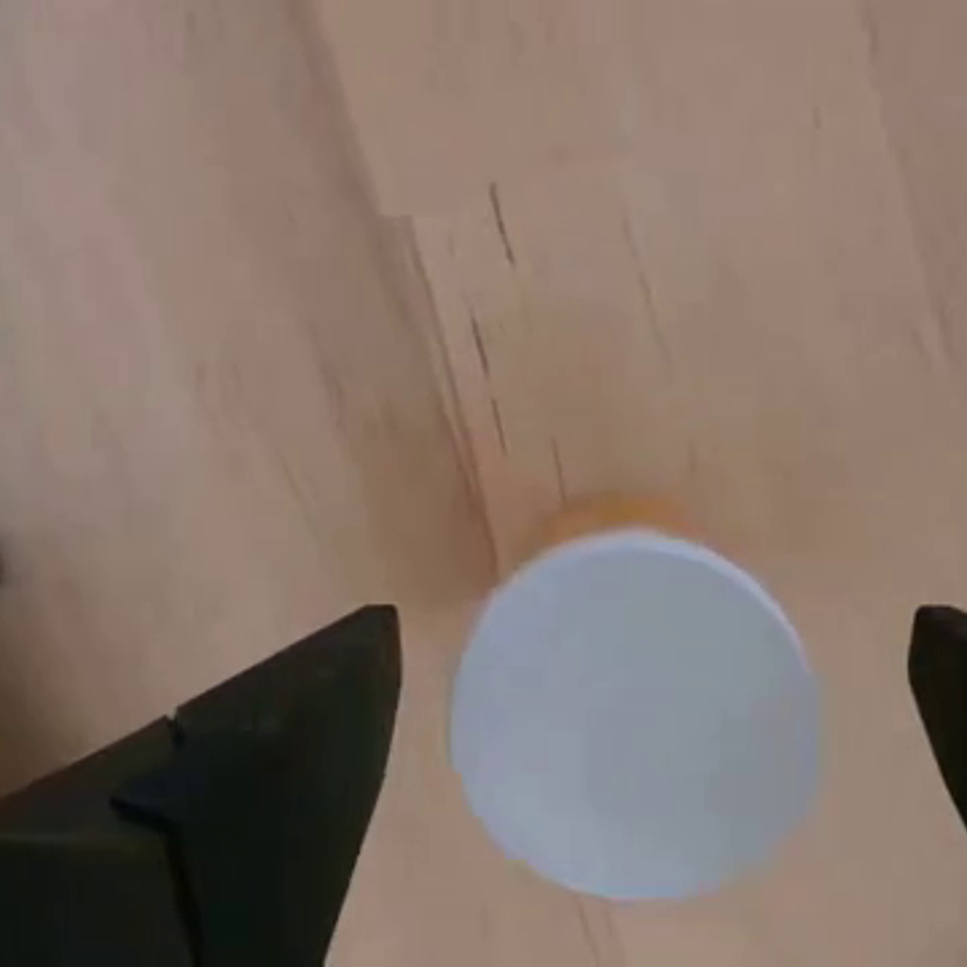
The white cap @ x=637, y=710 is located 12mm from the end effector's fingertips.
